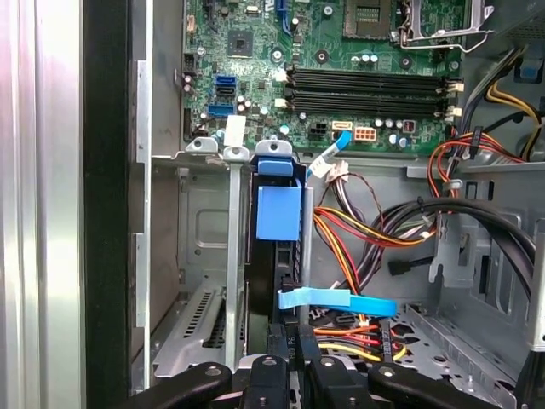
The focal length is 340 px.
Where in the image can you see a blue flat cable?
(336,301)

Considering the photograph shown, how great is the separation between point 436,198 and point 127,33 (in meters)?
0.237

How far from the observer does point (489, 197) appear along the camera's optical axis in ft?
0.899

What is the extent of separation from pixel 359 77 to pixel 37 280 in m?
0.357

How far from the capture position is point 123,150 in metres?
0.144

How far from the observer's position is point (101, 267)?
14.8 centimetres

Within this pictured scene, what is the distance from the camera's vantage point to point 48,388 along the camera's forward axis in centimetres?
33.3

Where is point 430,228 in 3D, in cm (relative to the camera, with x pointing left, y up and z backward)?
(-12.8, -1.6, -27.2)

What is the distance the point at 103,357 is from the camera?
15.1cm

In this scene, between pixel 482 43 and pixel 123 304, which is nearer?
pixel 123 304

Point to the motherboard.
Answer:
(341, 59)

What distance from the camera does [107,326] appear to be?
0.492ft

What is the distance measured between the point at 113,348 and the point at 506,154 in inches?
11.87

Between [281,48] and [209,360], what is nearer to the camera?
[209,360]

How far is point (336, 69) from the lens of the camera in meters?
0.297

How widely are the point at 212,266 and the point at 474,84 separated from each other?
11.82 inches

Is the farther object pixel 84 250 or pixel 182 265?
pixel 182 265

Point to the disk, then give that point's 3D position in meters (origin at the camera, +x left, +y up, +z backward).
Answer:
(278,213), at (-0.003, -0.002, -0.164)

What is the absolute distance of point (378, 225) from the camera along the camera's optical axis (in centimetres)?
27.9

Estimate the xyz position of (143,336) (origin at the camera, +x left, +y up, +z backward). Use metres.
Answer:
(0.062, -0.061, -0.160)
